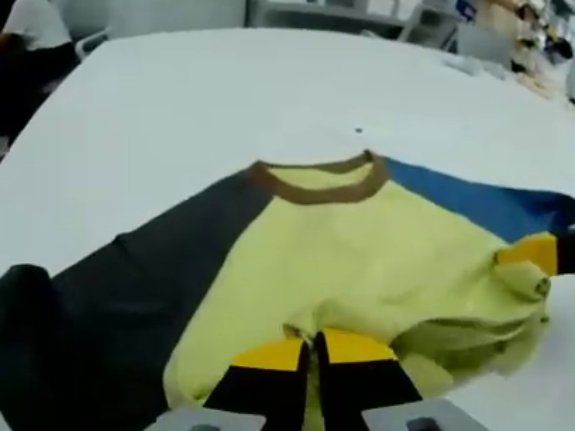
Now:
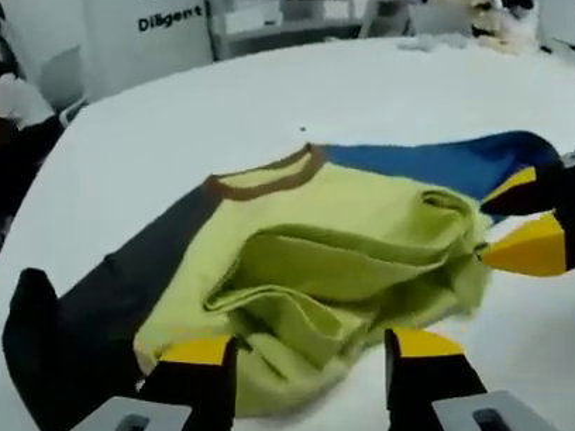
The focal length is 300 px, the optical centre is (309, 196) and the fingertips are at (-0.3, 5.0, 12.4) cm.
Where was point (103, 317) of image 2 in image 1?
[117, 320]
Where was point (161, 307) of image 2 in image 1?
[197, 323]
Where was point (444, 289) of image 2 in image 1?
[497, 353]
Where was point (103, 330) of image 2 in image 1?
[118, 339]
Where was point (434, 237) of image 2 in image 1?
[507, 305]
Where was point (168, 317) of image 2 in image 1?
[205, 339]
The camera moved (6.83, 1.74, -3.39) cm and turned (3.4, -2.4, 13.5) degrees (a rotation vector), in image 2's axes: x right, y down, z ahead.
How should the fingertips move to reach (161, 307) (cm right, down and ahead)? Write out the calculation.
Same point in image 1: (197, 323)
Lens distortion: too large to triangulate
Estimated depth ≈ 18.6 cm
Right of the camera ≈ -10.6 cm
Down from the camera ≈ 8.0 cm
From the fingertips = (right, down, depth) - fingertips = (-10.6, 8.0, 18.6) - (-0.3, 5.0, 12.4) = (-10.3, 3.0, 6.2) cm
Between the fingers? no
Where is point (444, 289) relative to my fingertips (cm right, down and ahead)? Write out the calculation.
Same point in image 1: (497, 353)
Lens distortion: too large to triangulate
Estimated depth ≈ 18.5 cm
Right of the camera ≈ 9.4 cm
Down from the camera ≈ 6.4 cm
From the fingertips = (right, down, depth) - fingertips = (9.4, 6.4, 18.5) - (-0.3, 5.0, 12.4) = (9.7, 1.4, 6.1) cm
Between the fingers? no
